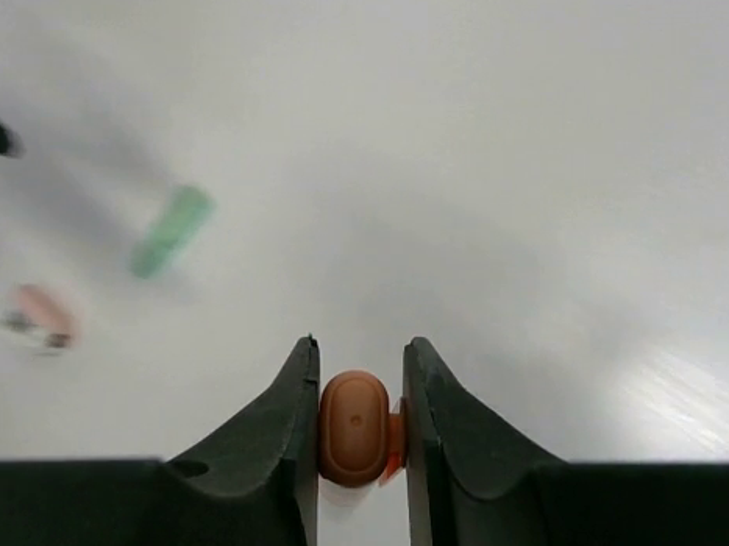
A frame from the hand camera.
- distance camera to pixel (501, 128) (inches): 16.0
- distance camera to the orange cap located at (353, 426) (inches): 4.8
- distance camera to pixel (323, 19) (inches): 18.4
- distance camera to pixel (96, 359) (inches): 19.9
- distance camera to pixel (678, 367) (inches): 13.9
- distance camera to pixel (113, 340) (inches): 19.8
